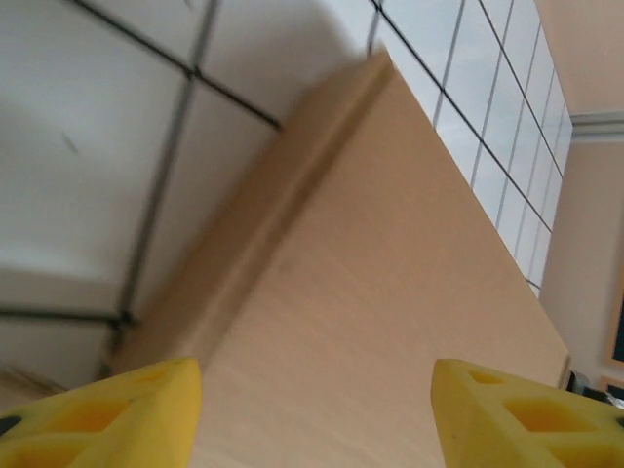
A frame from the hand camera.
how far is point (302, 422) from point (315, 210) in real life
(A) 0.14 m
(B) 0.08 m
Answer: B
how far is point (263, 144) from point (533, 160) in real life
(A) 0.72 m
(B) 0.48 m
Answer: B
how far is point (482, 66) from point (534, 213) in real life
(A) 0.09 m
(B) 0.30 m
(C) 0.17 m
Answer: B
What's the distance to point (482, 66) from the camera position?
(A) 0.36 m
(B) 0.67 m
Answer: A
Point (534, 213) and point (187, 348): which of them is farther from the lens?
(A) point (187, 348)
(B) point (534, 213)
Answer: B
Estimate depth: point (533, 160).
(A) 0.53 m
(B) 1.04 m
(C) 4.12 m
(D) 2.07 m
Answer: A
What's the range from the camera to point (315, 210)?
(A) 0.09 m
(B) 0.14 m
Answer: B
